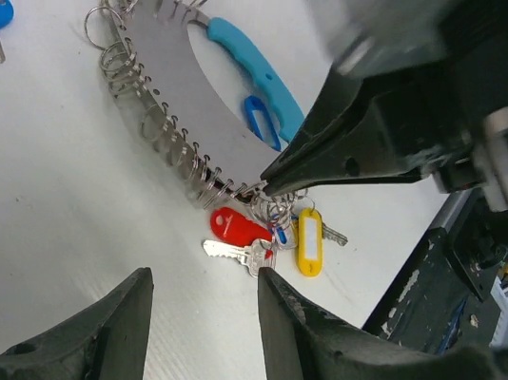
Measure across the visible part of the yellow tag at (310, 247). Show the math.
Real size ≈ 4.9 cm
Edges: (310, 208), (310, 276)
Size in the image = 276 − 208 = 68 px
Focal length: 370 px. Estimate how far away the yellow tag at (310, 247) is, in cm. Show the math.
Distance = focal length × real size ÷ size in the image = 370 × 4.9 ÷ 68 = 26.7 cm
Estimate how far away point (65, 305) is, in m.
0.17
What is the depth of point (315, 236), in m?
0.26
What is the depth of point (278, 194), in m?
0.21
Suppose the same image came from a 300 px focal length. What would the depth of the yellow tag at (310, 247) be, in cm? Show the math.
Distance = focal length × real size ÷ size in the image = 300 × 4.9 ÷ 68 = 21.6 cm
